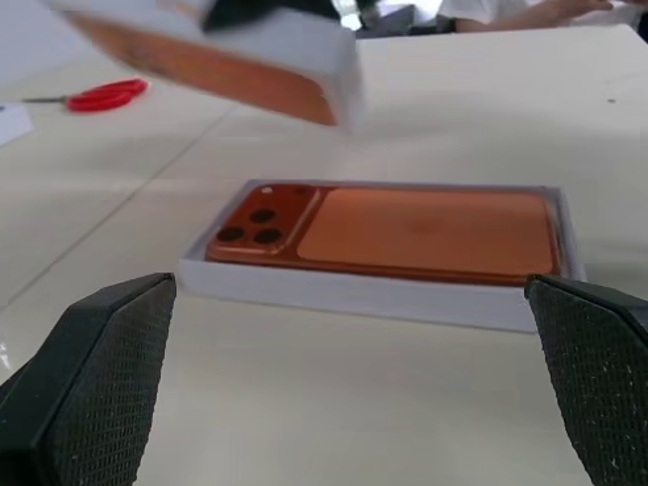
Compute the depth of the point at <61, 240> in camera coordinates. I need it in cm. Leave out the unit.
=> 31.5
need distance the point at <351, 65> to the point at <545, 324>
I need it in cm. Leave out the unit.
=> 15.7
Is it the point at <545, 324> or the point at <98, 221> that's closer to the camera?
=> point at <545, 324>
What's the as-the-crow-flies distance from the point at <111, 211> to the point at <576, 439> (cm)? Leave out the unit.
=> 31.9
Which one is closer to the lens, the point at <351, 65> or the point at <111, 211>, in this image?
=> point at <351, 65>
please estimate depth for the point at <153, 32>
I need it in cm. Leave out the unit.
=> 22.6
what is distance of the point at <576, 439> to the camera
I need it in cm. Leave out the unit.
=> 8.6
